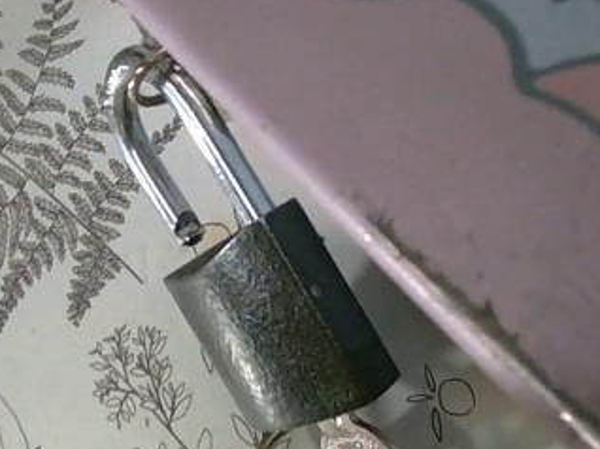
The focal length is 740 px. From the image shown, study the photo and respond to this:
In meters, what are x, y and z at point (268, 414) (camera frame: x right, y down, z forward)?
(-0.004, 0.027, 0.103)

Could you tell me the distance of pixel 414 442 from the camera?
113mm

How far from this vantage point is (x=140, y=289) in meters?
0.140

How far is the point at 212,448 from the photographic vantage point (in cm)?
12.5

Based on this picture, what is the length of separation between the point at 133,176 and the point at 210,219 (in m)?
0.022

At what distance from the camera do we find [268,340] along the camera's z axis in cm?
10.0

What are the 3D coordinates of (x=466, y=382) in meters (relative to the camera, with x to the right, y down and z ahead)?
(0.026, 0.024, 0.113)

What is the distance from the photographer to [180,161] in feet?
0.480

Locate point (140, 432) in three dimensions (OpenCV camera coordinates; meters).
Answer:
(-0.029, 0.037, 0.130)

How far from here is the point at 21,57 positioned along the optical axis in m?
0.173

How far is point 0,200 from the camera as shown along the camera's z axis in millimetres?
161

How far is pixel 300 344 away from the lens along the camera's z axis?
0.323 ft

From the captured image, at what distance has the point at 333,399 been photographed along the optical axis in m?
0.098
